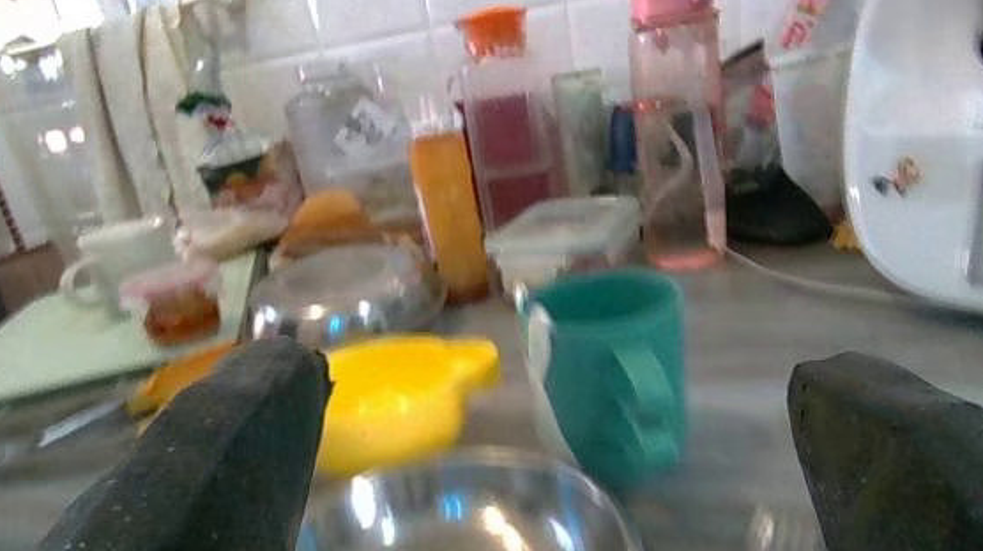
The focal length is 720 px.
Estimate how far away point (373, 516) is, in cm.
33.4
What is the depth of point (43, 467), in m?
0.47
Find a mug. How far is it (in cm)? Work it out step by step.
Location: (601, 331)
Opposite edges: (534, 390), (683, 372)
Size in the image = sqrt((683 - 534)**2 + (390 - 372)**2) = 150 px
Actual size ~ 6.9 cm
Depth = focal length * actual size / size in the image = 720 * 6.9 / 150 = 33.1 cm
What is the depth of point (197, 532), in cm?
6.2
